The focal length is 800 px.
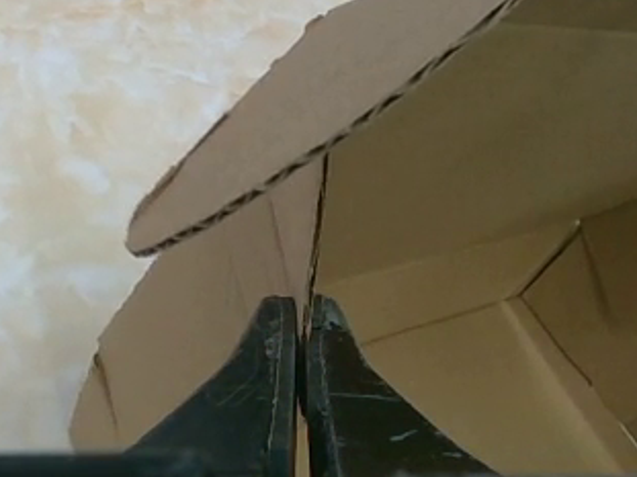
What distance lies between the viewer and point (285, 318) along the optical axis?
13.1 centimetres

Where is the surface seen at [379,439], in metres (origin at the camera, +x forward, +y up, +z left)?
(0.083, -0.021, -0.006)

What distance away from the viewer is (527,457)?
1.208 ft

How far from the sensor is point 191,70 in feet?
1.44

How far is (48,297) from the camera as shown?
337 millimetres

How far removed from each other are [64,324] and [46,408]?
3.7 cm

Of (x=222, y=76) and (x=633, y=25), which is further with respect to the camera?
(x=222, y=76)

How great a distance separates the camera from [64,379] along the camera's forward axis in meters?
0.32

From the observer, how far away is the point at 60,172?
37.2cm

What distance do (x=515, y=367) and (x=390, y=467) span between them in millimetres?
333

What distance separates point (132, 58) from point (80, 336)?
166mm

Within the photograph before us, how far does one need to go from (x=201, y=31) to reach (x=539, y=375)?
26.3 cm

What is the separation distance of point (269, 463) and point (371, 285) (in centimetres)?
27.6

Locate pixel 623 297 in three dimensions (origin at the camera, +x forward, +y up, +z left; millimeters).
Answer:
(375, -27, -142)

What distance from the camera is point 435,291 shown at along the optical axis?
0.38 metres

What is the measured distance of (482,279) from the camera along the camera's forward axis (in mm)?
389

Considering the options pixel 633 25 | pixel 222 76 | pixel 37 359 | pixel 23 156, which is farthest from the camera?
pixel 222 76

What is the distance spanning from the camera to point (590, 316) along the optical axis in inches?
15.34

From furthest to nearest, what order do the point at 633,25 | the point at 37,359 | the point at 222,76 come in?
the point at 222,76 > the point at 37,359 > the point at 633,25

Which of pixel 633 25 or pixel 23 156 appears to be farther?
pixel 23 156

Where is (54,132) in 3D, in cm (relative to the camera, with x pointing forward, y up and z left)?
(38.2, 5.2, 12.8)
